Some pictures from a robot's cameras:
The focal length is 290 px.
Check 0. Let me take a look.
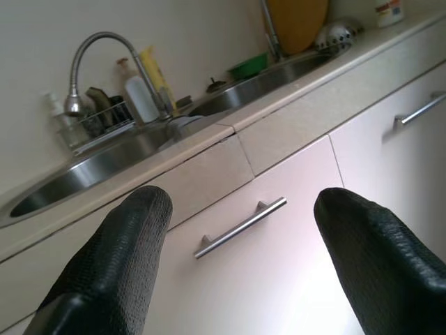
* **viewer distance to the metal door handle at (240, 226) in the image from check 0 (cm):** 38.2
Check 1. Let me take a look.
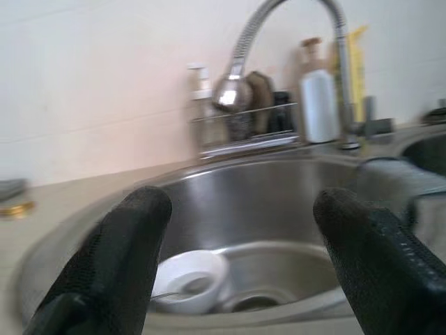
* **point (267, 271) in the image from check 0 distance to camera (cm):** 45.2
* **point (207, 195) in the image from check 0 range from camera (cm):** 38.0
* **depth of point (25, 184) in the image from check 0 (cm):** 76.6
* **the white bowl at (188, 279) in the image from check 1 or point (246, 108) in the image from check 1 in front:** white bowl at (188, 279) in the image from check 1
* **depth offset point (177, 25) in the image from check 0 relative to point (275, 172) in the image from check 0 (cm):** 45.3
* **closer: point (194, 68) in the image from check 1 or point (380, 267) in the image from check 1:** point (380, 267) in the image from check 1
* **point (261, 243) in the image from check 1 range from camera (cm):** 53.8
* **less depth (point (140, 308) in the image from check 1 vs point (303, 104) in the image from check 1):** point (140, 308) in the image from check 1
